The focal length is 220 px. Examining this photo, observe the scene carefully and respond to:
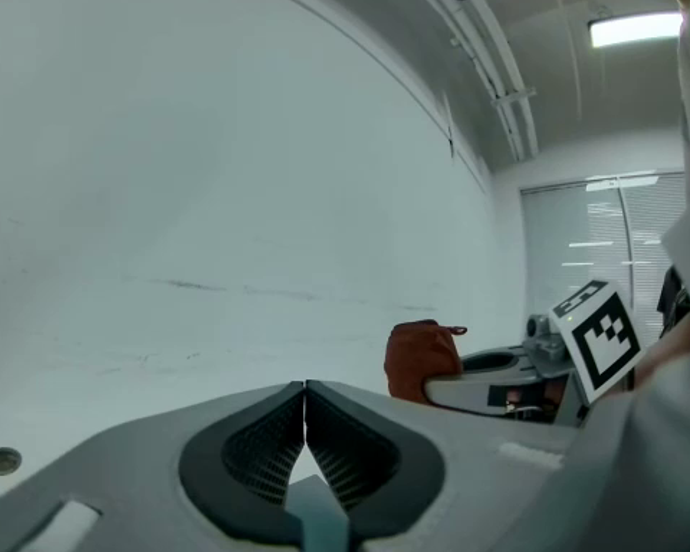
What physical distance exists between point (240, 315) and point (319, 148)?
478 millimetres

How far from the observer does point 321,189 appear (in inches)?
21.38

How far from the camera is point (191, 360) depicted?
12.80 inches

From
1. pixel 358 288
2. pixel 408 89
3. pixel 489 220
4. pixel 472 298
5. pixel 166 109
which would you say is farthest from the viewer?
pixel 489 220

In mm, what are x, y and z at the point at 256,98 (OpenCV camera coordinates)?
(-201, -440, 414)

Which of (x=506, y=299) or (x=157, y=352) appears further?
(x=506, y=299)

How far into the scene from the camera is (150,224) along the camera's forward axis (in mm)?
282

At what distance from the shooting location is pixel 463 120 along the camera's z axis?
1753 mm

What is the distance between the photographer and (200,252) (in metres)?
0.345

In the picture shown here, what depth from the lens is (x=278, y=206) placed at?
0.458m

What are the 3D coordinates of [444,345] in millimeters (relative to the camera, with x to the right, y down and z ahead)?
(97, 66, 200)

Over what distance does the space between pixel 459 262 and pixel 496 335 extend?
1403 mm

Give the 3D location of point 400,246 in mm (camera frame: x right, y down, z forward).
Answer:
(200, -106, 781)

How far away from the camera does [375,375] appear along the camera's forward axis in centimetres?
67.8

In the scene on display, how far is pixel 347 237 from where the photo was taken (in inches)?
23.66

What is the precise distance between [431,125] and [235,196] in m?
1.265

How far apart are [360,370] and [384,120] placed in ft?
3.055

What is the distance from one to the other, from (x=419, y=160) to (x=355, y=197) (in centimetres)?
53.8

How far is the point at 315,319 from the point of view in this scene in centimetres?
52.0

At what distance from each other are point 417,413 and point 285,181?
511 mm

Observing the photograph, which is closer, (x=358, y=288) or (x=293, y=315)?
(x=293, y=315)

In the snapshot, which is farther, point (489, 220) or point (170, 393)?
point (489, 220)

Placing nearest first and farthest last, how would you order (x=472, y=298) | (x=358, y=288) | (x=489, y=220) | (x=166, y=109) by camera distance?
(x=166, y=109) → (x=358, y=288) → (x=472, y=298) → (x=489, y=220)
